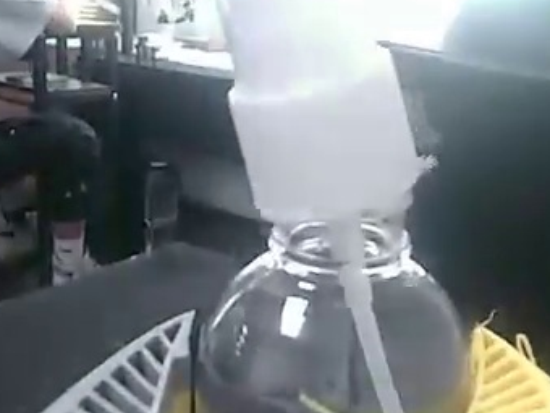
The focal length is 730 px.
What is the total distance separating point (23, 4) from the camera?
1.723 metres

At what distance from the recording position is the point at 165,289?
55.2 cm

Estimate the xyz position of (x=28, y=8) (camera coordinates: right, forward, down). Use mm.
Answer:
(-574, 1730, -460)

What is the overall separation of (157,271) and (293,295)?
1.599 feet

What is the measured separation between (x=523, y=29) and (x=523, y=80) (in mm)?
74

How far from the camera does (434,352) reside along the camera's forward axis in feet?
0.362

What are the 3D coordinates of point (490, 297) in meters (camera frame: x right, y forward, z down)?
(0.203, 0.685, 0.085)

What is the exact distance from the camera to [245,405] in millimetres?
111

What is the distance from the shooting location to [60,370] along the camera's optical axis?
16.93 inches

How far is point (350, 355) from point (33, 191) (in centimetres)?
196.0

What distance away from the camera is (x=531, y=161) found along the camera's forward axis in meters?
0.628

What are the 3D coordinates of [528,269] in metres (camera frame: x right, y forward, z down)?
(0.228, 0.659, 0.057)

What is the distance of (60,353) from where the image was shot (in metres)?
0.449

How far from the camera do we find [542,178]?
627 mm

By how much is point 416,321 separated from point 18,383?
35.2cm

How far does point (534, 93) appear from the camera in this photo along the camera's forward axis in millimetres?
609

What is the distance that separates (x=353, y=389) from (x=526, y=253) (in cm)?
58.9

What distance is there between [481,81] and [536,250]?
0.517 ft
